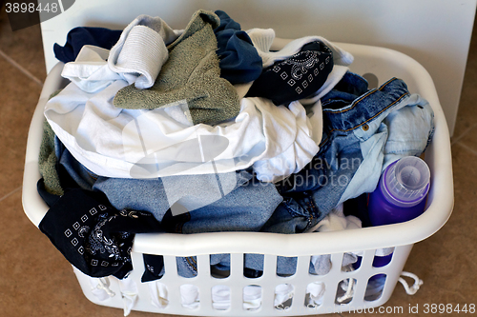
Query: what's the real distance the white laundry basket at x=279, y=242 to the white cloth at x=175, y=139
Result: about 19.2 centimeters
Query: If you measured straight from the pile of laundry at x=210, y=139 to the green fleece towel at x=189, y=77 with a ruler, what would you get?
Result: about 9.4 centimeters
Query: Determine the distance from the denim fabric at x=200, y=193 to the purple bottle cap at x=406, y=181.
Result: about 28.8 centimeters
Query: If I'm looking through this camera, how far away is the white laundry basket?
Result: about 90.6 centimeters
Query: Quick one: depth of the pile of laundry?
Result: about 90.5 centimeters
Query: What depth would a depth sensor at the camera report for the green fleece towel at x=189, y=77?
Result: about 93.6 centimeters
